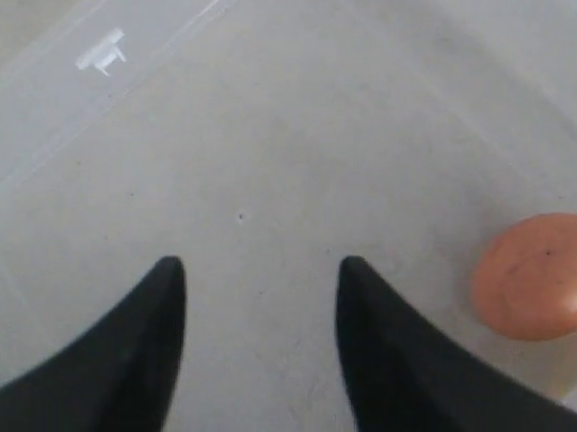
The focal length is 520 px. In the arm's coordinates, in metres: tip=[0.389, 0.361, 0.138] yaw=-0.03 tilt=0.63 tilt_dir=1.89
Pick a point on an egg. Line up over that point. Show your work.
Egg: at (544, 275)
Spot straight below the gripper: (326, 285)
Offset right in the picture ≈ 0.083 m
Offset up in the picture ≈ 0.005 m
Picture right, in the arm's axes = (cos(yaw), sin(yaw)) = (cos(-0.03), sin(-0.03)) = (1.000, -0.030)
Picture up, in the arm's axes = (-sin(yaw), cos(yaw)) = (0.030, 1.000)
Move = offset right * picture right + offset up * picture up = 0.083 * (1.000, -0.030) + 0.005 * (0.030, 1.000) = (0.083, 0.003) m
New position = tip + move = (0.389, 0.361) + (0.083, 0.003) = (0.472, 0.364) m
Distance to move = sqrt(0.083^2 + 0.003^2) = 0.083 m
Lined up before the move (within 0.02 m)? 0.083 >= 0.02, so no
